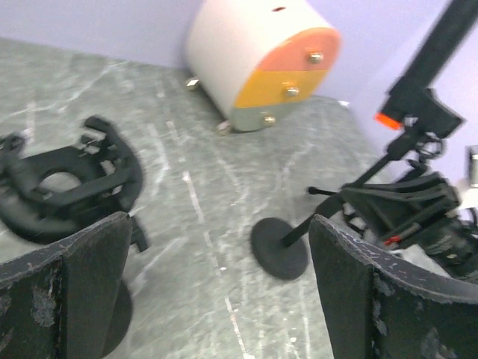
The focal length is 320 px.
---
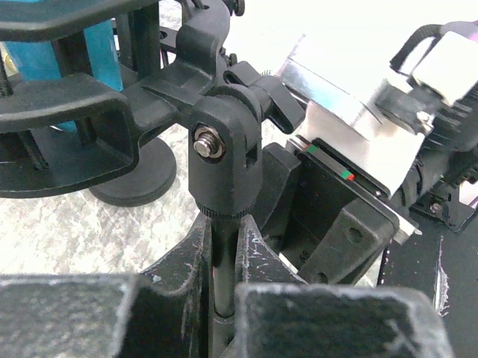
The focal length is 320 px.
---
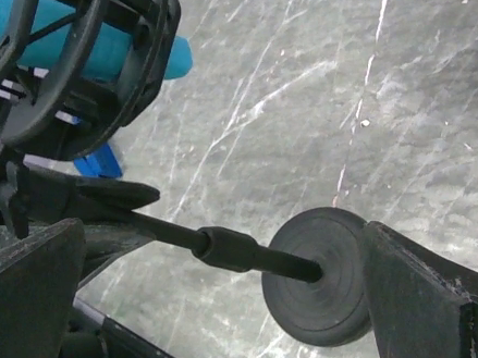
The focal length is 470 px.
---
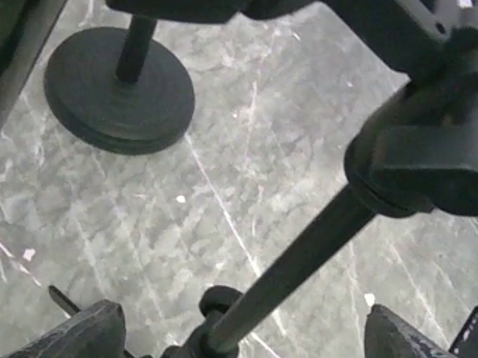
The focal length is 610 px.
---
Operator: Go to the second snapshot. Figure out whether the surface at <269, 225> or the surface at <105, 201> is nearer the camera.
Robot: the surface at <269, 225>
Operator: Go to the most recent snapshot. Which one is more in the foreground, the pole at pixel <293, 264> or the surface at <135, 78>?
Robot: the pole at pixel <293, 264>
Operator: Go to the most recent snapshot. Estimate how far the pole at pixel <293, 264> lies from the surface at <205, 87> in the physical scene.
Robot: 36.8 cm
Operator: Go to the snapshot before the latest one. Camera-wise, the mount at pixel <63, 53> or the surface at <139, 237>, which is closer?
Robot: the mount at pixel <63, 53>
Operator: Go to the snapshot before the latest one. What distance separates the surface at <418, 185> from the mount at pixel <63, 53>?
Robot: 28.5 cm
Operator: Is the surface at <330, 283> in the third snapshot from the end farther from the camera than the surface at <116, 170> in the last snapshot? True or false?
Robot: false
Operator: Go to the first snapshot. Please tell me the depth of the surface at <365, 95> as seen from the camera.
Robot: 100.0 cm
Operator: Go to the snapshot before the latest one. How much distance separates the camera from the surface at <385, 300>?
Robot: 12.1 cm
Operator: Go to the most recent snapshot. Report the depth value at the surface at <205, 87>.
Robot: 50.5 cm
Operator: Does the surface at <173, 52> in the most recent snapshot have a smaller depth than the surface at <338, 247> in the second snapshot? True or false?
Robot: false
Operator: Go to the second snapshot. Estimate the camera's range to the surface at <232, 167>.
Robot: 9.7 cm
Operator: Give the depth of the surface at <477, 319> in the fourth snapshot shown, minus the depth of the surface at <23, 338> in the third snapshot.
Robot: 36.8 cm
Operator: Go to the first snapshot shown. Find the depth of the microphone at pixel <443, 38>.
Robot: 34.6 cm
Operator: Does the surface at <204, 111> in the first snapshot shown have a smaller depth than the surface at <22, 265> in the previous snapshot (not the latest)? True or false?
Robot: false
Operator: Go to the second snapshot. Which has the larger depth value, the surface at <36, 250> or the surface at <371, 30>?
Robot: the surface at <371, 30>
